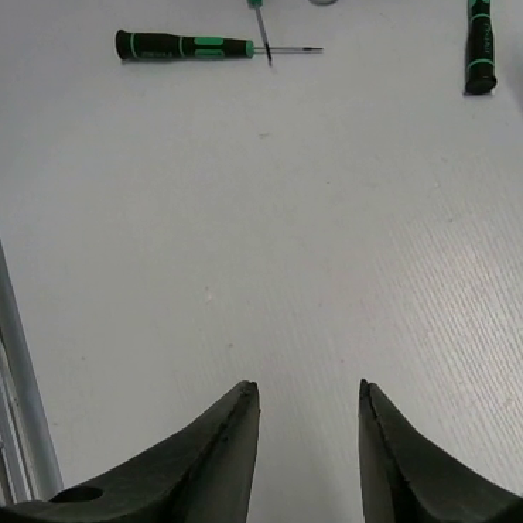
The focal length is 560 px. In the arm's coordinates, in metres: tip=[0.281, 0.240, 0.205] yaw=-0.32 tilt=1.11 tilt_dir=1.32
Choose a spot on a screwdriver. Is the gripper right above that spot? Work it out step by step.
Screwdriver: at (134, 44)
Where the gripper would land: (359, 429)
Offset right in the image: about -0.158 m
Offset up in the image: about 0.266 m
Image right, in the arm's axes = (cos(yaw), sin(yaw)) = (cos(-0.32), sin(-0.32)) = (0.949, -0.315)
Image up, in the arm's axes = (-sin(yaw), cos(yaw)) = (0.315, 0.949)
Move = offset right * image right + offset up * image up = -0.158 * (0.949, -0.315) + 0.266 * (0.315, 0.949) = (-0.066, 0.302) m
New position = tip + move = (0.281, 0.240) + (-0.066, 0.302) = (0.215, 0.542) m
Length of the move = sqrt((-0.066)^2 + 0.302^2) = 0.309 m
Lined up (within 0.02 m)? 0.309 >= 0.02, so no
